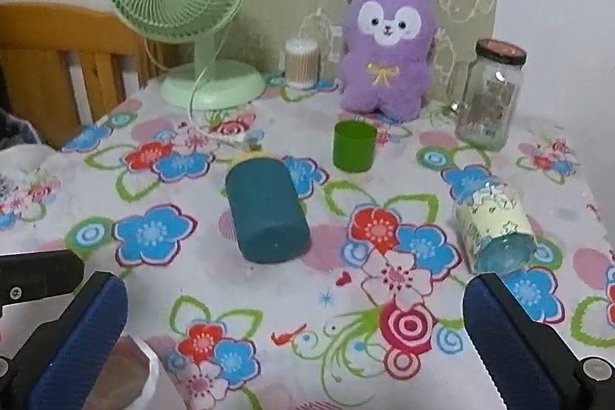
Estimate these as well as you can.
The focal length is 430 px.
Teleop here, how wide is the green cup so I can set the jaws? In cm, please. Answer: 5.0
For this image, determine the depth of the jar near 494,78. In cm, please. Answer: 50.9
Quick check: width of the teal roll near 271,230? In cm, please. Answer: 6.2
